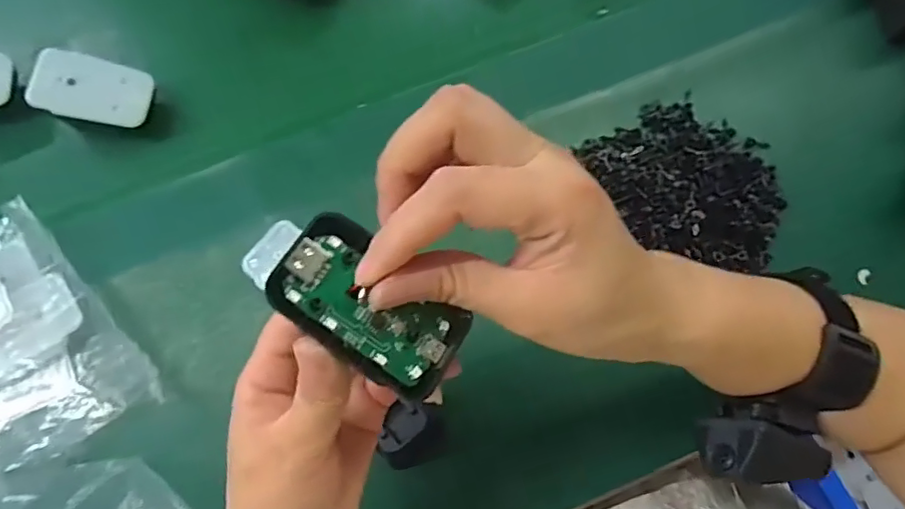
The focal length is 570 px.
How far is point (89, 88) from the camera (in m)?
0.38
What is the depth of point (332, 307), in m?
0.20
